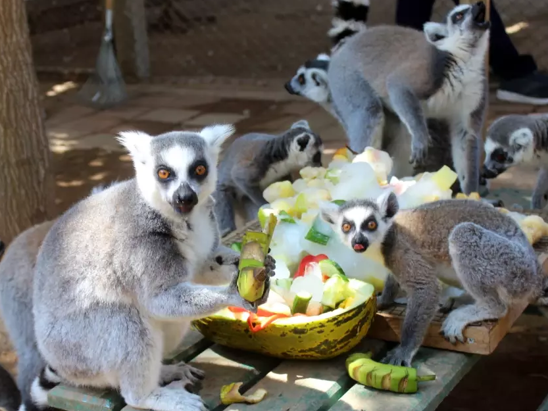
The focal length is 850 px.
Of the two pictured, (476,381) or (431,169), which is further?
(431,169)

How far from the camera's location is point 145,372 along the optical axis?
102 inches

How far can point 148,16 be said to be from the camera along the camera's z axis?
12.9 m

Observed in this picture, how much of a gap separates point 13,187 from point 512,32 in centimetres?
739

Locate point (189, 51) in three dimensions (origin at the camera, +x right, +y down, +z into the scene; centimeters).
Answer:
(-112, -205, 1133)

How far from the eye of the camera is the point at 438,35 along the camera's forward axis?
14.8 ft

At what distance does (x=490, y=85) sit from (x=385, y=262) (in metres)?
5.83

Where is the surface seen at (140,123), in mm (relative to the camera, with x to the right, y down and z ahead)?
(-1286, -786, 8180)

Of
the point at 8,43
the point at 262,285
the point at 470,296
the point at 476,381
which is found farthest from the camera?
the point at 8,43

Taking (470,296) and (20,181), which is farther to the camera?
(20,181)

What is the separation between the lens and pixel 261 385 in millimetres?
2685

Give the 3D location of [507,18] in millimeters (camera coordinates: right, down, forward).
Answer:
(3045, -2447, 11327)

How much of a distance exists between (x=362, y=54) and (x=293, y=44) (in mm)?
6607

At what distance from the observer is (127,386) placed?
260 cm

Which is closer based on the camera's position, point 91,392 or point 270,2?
point 91,392

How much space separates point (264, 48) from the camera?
36.5 feet

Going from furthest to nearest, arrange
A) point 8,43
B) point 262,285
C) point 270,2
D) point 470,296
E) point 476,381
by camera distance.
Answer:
point 270,2 > point 8,43 > point 476,381 > point 470,296 > point 262,285

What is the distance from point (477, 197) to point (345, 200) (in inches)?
33.5

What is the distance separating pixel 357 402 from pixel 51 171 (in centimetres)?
306

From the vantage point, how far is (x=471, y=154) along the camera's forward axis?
4533 millimetres

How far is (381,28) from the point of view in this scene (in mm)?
4761

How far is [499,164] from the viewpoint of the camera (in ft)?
13.4

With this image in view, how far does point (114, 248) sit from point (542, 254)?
1655mm
